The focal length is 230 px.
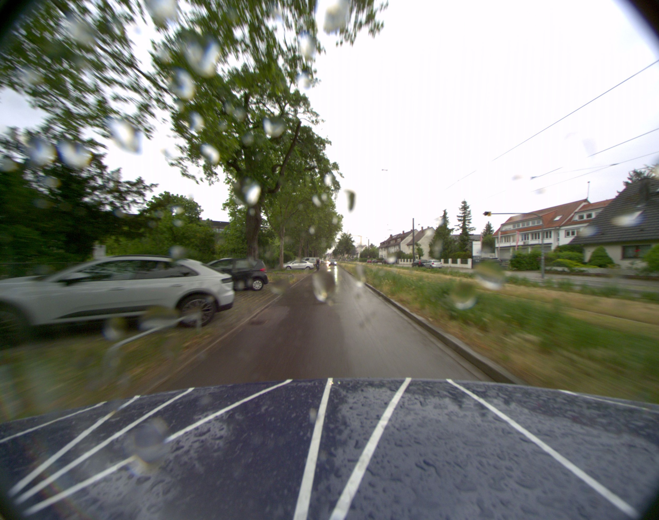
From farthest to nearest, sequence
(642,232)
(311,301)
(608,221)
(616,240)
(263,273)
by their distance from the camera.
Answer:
1. (608,221)
2. (616,240)
3. (642,232)
4. (263,273)
5. (311,301)

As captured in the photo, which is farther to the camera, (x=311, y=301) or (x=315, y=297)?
(x=315, y=297)

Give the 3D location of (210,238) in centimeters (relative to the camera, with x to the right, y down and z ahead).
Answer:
(-902, -182, 1731)

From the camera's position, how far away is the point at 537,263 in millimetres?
25750

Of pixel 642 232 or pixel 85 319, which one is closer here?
pixel 85 319

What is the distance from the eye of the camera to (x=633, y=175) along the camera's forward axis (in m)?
68.4

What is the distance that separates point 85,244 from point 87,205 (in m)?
1.66

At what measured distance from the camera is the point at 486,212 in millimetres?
18587

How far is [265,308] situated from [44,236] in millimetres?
8226

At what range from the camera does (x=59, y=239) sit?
29.1 feet

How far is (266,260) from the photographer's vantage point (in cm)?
3172

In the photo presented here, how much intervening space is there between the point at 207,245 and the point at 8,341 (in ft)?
46.5

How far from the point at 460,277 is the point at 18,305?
22001 millimetres

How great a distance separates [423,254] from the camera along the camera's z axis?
56517 millimetres

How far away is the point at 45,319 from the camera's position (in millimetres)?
3975

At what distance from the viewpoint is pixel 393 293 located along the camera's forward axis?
363 inches

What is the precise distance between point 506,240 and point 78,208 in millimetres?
76132

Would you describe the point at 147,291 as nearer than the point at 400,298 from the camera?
Yes

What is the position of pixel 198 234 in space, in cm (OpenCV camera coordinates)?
(-931, -196, 1628)

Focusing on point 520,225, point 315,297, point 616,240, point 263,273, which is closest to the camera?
point 315,297

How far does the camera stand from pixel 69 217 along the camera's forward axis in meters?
8.39

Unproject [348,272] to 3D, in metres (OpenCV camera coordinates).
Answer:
(2.07, 1.10, 27.03)

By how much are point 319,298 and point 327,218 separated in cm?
2756
